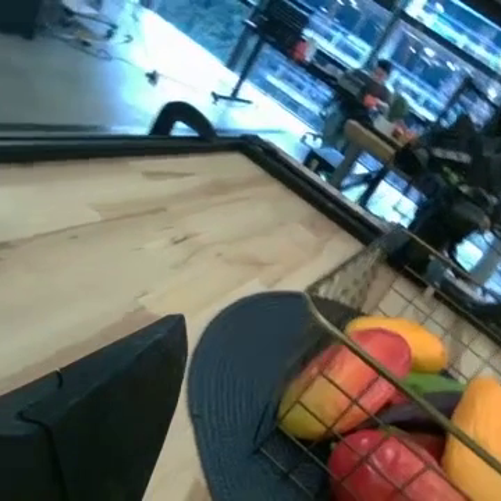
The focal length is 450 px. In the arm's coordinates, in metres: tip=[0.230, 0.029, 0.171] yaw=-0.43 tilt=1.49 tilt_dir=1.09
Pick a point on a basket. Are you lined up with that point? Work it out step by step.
Basket: at (295, 454)
Going straight down, the gripper lands: below the picture
Error right in the picture: about 0.098 m
Error up in the picture: about 0.142 m
Picture right, in the arm's axes = (cos(yaw), sin(yaw)) = (cos(-0.43), sin(-0.43)) = (0.909, -0.417)
Picture up, in the arm's axes = (-sin(yaw), cos(yaw)) = (0.417, 0.909)
Move = error right * picture right + error up * picture up = 0.098 * (0.909, -0.417) + 0.142 * (0.417, 0.909) = (0.148, 0.088) m
New position = tip + move = (0.230, 0.029) + (0.148, 0.088) = (0.378, 0.117) m
Distance to move = sqrt(0.148^2 + 0.088^2) = 0.172 m
Lined up (within 0.02 m)? 0.172 >= 0.02, so no
